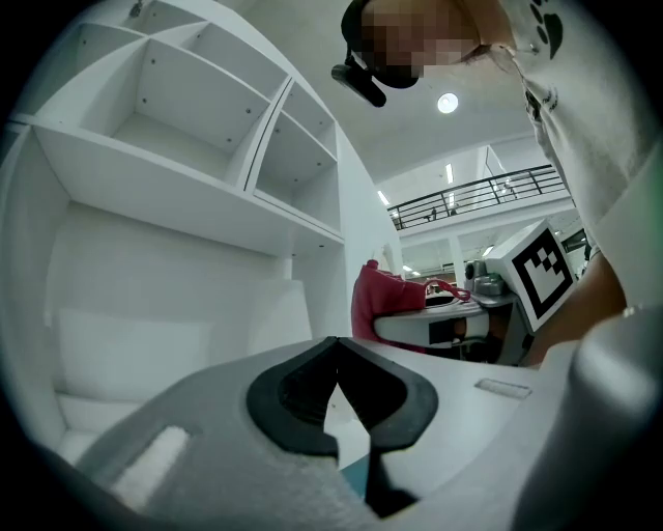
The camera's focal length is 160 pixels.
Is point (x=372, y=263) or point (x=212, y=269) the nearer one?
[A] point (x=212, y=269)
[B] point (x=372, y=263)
B
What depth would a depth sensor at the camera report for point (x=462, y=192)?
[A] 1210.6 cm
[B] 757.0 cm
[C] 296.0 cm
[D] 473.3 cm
C
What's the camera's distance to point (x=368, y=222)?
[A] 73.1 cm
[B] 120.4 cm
B
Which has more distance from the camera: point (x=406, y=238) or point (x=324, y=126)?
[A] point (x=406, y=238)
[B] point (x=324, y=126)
A
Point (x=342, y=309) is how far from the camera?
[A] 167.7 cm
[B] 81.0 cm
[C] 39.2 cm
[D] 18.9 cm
C
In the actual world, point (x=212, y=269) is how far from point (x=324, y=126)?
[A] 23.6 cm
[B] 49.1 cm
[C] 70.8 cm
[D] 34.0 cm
C
